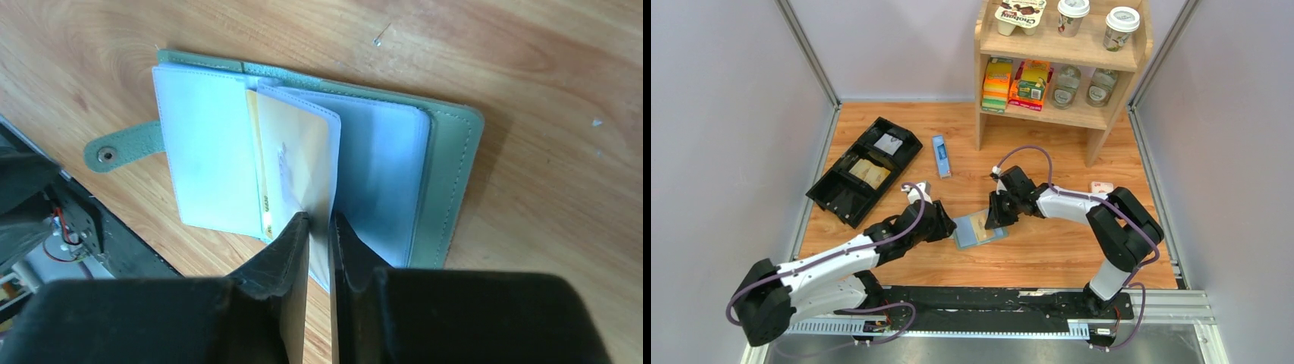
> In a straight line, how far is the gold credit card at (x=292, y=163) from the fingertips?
approx. 1 inch
